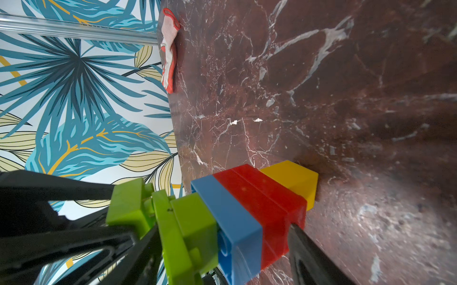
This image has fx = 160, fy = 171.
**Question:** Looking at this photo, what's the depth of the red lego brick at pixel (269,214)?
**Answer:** about 9 cm

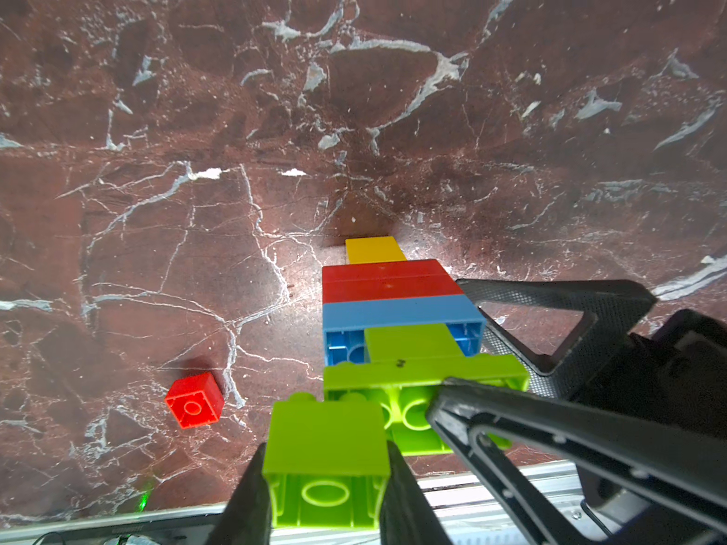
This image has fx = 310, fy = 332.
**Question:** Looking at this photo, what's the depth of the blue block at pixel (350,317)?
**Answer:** about 13 cm

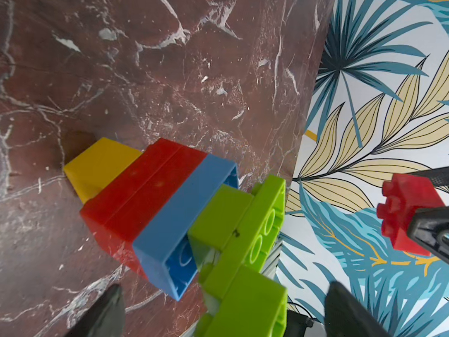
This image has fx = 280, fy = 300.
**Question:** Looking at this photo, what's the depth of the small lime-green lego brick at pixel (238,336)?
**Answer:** about 9 cm

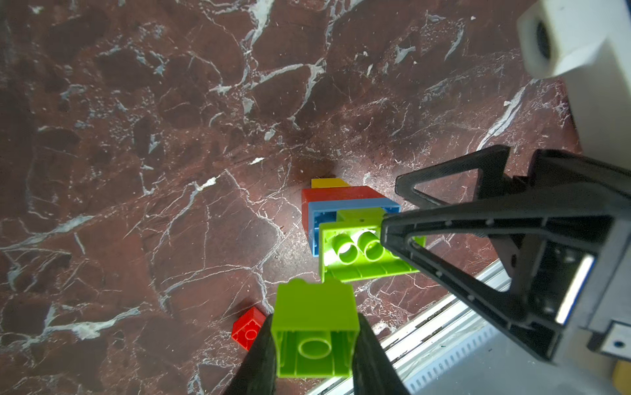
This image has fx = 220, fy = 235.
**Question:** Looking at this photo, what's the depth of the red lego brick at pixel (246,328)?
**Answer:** about 25 cm

